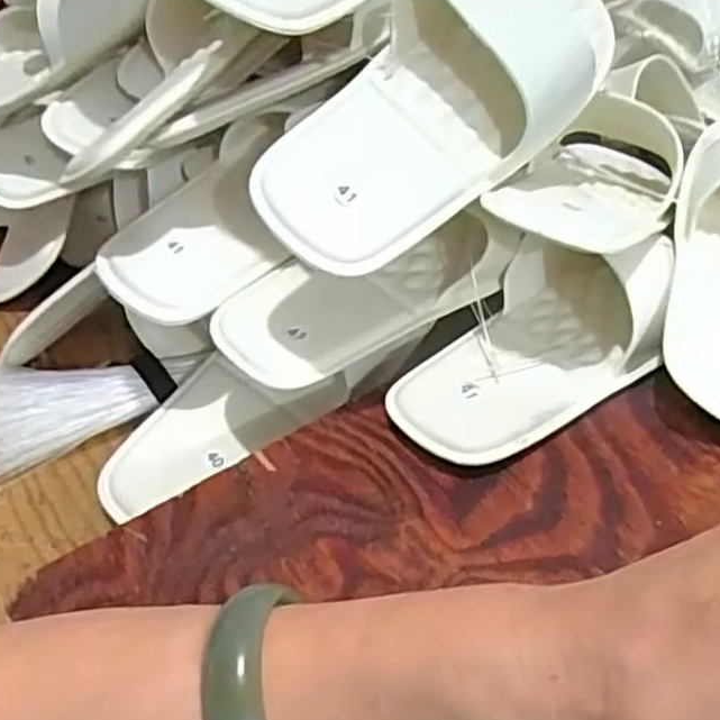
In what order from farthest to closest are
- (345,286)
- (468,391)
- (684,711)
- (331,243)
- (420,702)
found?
(345,286)
(468,391)
(331,243)
(420,702)
(684,711)

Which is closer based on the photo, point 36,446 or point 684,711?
point 684,711

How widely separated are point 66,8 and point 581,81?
33.5 cm

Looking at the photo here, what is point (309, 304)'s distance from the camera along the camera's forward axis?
42.3cm

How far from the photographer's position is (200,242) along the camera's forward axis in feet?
1.46

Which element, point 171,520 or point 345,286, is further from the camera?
point 345,286

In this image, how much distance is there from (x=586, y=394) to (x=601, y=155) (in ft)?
0.72

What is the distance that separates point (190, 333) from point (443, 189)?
21.9 centimetres

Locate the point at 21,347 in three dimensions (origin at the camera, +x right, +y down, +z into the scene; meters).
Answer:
(-0.213, -0.008, 0.504)

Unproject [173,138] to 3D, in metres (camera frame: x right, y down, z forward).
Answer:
(-0.101, -0.120, 0.423)

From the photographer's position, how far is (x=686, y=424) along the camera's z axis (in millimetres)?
390

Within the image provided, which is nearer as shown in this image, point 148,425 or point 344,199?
point 344,199

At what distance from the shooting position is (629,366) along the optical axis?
1.313 ft

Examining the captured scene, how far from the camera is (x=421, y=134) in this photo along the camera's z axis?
0.39 metres

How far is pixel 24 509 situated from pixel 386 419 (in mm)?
215

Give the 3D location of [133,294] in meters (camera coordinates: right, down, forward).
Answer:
(-0.122, -0.035, 0.426)

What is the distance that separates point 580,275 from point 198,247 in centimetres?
22.7

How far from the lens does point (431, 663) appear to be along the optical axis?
0.21m

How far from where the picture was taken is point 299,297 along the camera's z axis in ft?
1.40

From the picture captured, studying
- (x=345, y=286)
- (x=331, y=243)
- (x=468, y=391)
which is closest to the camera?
(x=331, y=243)

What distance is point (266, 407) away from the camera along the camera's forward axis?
464mm

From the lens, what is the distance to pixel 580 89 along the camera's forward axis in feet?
1.32

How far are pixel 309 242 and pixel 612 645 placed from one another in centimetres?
22.0
